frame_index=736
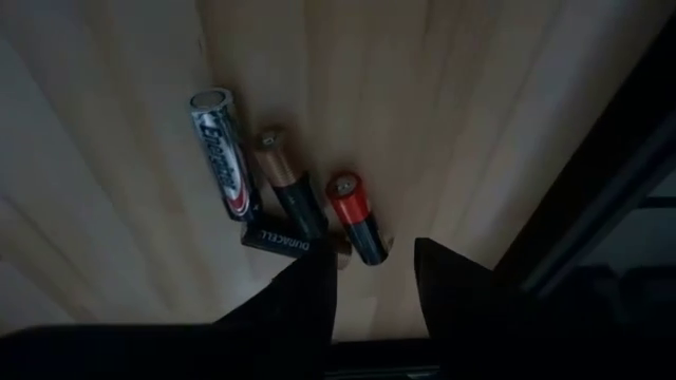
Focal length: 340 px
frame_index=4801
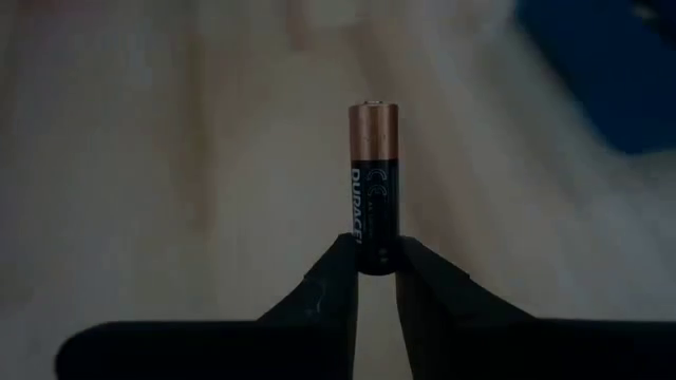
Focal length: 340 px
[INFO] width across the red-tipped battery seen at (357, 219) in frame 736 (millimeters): 12
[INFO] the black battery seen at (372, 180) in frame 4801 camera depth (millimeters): 95
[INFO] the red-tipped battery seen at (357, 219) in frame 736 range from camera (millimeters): 135
